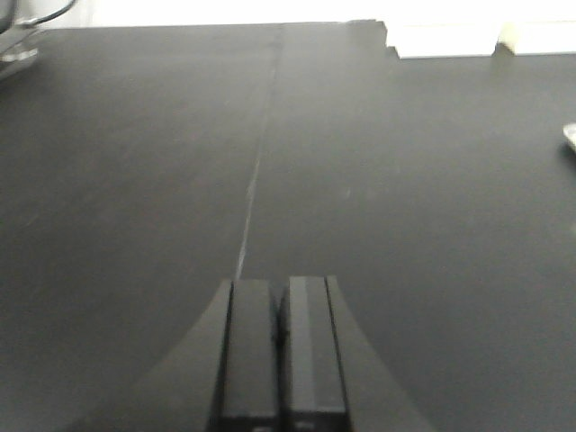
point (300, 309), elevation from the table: 147 millimeters.
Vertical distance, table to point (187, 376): 157 millimeters.
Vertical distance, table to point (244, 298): 145 millimeters.
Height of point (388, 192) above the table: 0 millimeters.
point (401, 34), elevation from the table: 34 millimeters.
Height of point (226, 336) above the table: 151 millimeters.
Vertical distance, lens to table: 226 millimeters.
